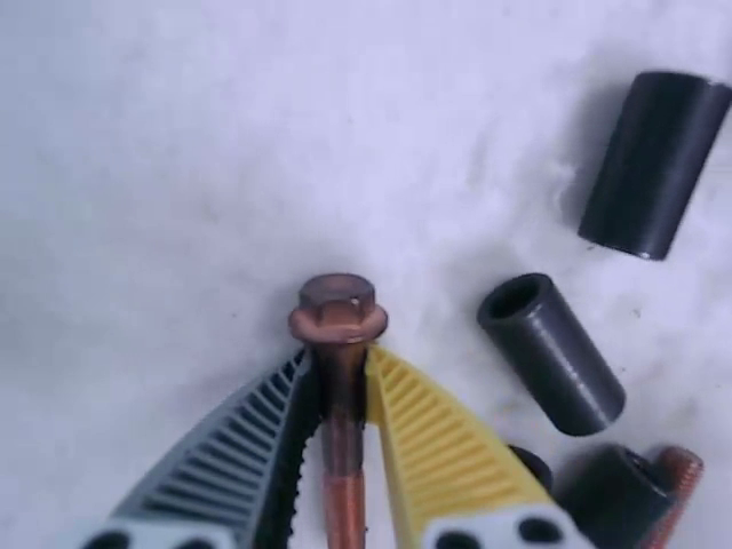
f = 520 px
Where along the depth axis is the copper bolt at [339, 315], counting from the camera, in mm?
106 mm
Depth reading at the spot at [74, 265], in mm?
118 mm
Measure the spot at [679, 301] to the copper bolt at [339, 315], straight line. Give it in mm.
83 mm
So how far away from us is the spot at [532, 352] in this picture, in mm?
112 mm
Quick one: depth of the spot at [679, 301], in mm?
125 mm
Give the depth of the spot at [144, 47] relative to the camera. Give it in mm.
107 mm
